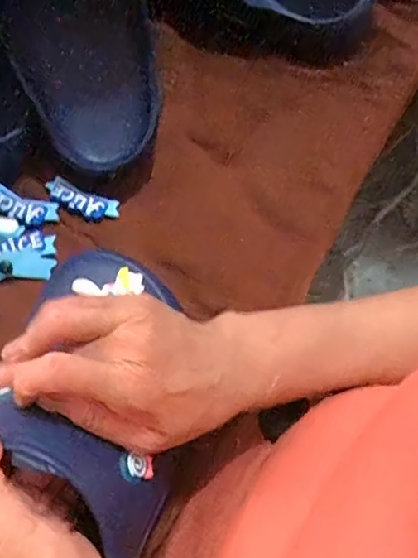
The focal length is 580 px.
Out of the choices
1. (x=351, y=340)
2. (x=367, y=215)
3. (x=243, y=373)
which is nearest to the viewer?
(x=243, y=373)

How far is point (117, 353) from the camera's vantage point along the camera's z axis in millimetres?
281

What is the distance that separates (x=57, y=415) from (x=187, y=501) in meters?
0.116

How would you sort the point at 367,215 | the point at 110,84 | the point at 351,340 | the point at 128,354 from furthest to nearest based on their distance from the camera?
the point at 367,215, the point at 110,84, the point at 351,340, the point at 128,354

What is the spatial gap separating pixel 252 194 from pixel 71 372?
0.267 meters

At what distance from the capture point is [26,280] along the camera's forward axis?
0.423 m

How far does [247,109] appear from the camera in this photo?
1.692 ft

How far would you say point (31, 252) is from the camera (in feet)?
1.400

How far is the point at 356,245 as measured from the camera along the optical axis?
126.2 centimetres

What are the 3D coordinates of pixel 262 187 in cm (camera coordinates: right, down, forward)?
(4.4, -7.6, 48.5)

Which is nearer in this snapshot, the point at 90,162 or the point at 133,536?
the point at 133,536

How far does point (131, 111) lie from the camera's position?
0.440 meters

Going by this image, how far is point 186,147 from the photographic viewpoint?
49.4cm

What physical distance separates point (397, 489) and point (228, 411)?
0.350ft

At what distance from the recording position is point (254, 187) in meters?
0.488

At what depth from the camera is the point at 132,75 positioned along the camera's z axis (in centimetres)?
42.7

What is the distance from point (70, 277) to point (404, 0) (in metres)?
0.455

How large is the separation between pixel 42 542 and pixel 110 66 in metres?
0.323

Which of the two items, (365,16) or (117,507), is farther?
(365,16)

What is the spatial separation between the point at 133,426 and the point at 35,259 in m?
0.189

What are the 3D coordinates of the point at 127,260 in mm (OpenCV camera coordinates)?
(-53, -12, 377)

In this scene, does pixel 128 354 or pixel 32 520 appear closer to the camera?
pixel 32 520

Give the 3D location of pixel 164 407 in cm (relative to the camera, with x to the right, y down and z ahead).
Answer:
(-2.2, 6.4, 28.5)
